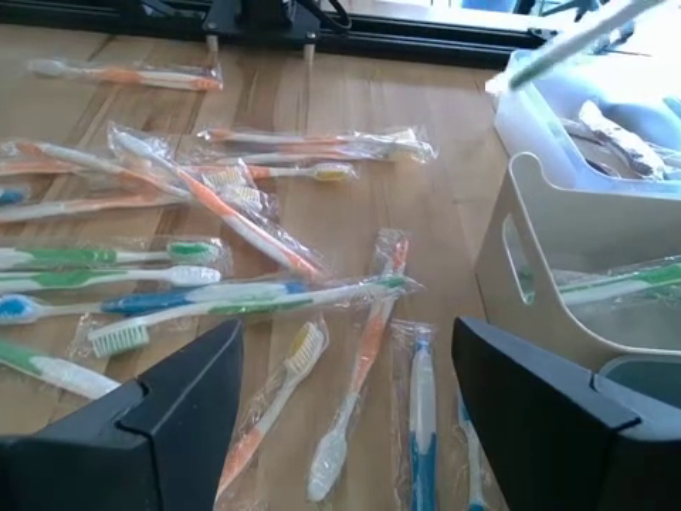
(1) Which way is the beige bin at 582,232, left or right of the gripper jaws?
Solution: right
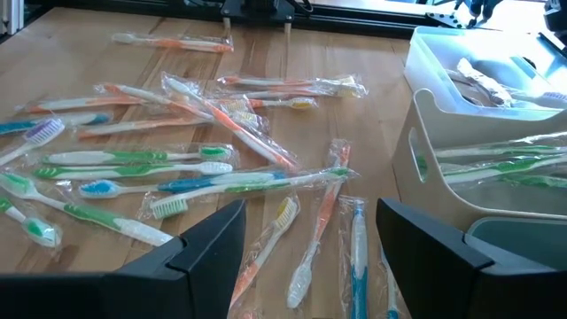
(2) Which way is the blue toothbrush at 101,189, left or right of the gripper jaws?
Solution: left
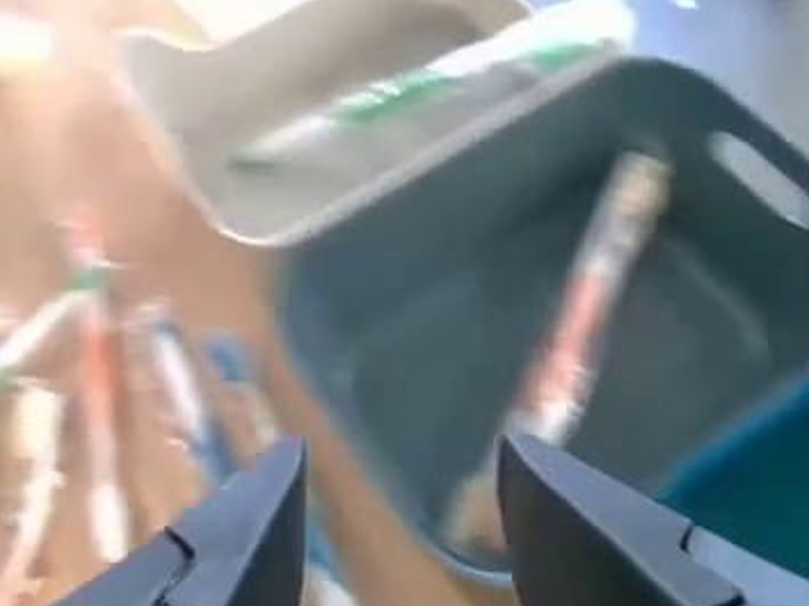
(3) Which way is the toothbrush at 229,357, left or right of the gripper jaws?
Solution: left
